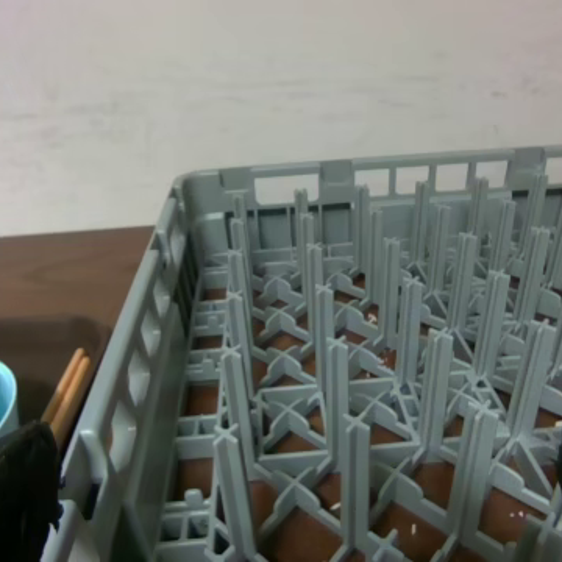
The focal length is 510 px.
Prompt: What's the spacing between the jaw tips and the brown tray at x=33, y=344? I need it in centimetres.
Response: 38.5

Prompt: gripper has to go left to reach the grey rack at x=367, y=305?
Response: no

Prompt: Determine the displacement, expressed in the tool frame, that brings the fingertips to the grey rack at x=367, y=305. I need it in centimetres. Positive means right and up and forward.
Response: [5.6, -12.7, 30.9]

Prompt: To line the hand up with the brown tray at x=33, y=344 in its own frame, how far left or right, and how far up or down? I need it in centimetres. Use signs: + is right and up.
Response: [-21.9, -14.9]

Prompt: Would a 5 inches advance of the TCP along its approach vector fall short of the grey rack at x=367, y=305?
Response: yes

